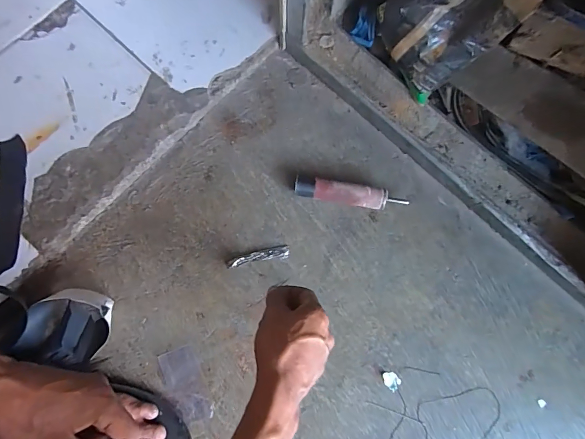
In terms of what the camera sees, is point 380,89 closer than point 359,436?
No

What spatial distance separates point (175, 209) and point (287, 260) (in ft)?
0.613

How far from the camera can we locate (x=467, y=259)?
521 millimetres

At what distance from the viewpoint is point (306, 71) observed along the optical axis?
1.894 feet

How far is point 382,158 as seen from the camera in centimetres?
55.1

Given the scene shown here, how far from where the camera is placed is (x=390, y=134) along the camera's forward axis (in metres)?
0.539

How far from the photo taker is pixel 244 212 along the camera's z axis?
1.732 ft

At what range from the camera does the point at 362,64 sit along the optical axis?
1.841 ft

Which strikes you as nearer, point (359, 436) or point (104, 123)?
point (359, 436)

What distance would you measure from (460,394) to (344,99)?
46.5 cm

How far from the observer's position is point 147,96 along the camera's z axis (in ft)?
1.784

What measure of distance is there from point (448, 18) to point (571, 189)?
11.30 inches

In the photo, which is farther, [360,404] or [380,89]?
[380,89]

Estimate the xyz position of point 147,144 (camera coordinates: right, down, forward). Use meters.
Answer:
(-0.220, -0.114, 0.528)

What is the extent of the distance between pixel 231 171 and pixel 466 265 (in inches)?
15.13

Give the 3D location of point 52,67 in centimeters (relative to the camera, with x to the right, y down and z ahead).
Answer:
(-37.3, -23.7, 54.2)

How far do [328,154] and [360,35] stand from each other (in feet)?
0.647

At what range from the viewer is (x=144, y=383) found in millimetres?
473

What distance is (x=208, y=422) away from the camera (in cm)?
46.5

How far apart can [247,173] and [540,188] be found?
0.431 meters

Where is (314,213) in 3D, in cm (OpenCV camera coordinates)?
(3.3, -0.9, 53.0)
